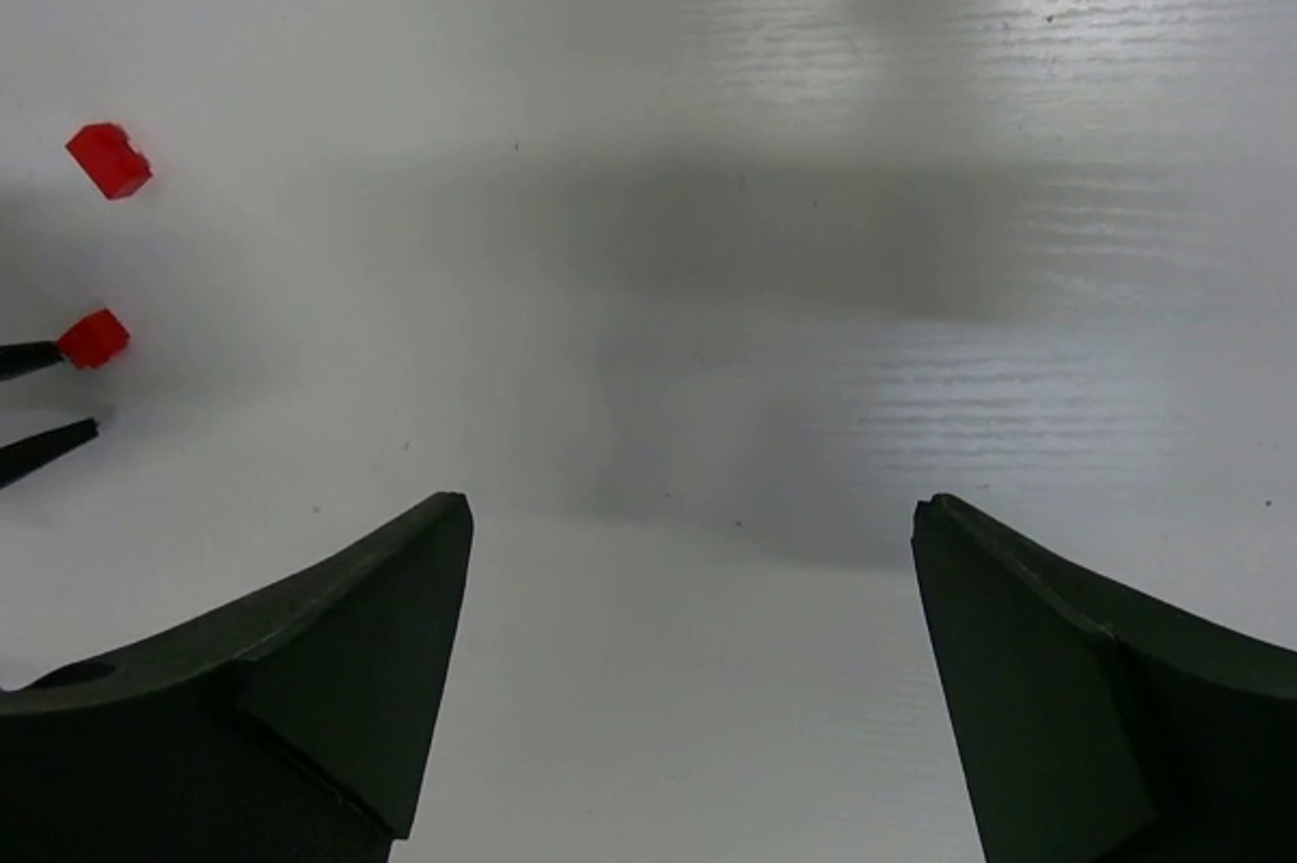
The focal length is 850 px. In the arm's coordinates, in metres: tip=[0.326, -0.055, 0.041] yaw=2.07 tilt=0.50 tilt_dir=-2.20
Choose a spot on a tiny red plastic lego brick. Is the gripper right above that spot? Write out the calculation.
Tiny red plastic lego brick: at (102, 149)
Where the gripper would land: (748, 383)
Error right in the image ~ -0.160 m
Error up in the image ~ 0.051 m
Image right, in the arm's axes = (cos(yaw), sin(yaw)) = (cos(2.07), sin(2.07)) = (-0.479, 0.878)
Image up, in the arm's axes = (-sin(yaw), cos(yaw)) = (-0.878, -0.479)
Move = error right * image right + error up * image up = -0.160 * (-0.479, 0.878) + 0.051 * (-0.878, -0.479) = (0.032, -0.165) m
New position = tip + move = (0.326, -0.055) + (0.032, -0.165) = (0.358, -0.220) m
Distance to move = sqrt(0.032**2 + (-0.165)**2) = 0.168 m
Lined up (within 0.02 m)? 0.168 >= 0.02, so no
